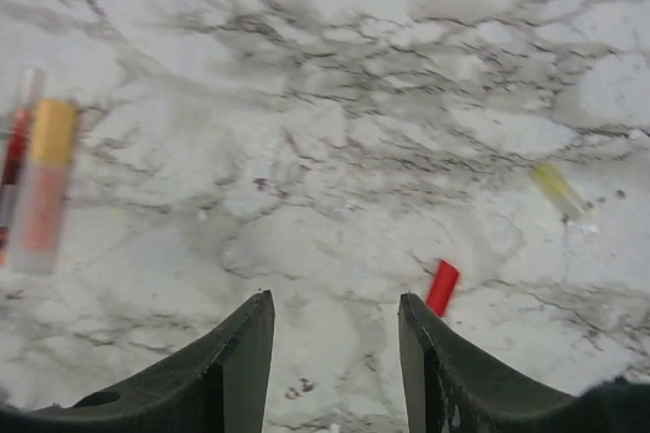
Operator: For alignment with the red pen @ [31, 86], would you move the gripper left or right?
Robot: left
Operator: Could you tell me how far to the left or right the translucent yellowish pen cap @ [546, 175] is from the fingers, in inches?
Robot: right: 5 inches
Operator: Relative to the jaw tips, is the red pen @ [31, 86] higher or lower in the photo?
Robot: higher
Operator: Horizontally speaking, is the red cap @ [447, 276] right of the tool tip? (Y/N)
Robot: Y
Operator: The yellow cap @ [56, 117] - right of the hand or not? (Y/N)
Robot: N
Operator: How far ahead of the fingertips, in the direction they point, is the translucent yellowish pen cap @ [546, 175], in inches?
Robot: about 6 inches
